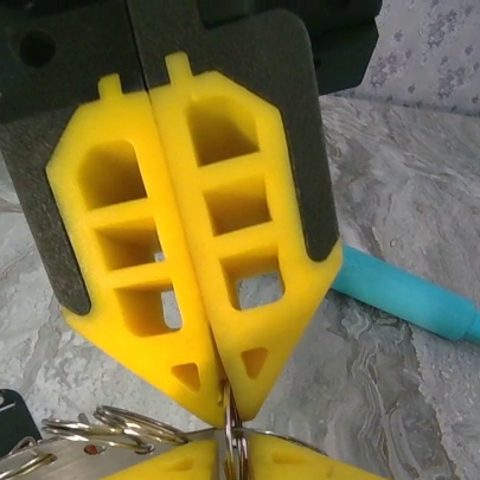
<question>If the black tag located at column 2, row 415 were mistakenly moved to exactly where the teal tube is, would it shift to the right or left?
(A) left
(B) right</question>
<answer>(B) right</answer>
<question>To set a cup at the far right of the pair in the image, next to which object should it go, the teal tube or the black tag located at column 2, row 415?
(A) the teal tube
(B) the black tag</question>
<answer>(A) the teal tube</answer>
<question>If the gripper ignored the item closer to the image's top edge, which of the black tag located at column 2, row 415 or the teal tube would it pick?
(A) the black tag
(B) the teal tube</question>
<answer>(A) the black tag</answer>
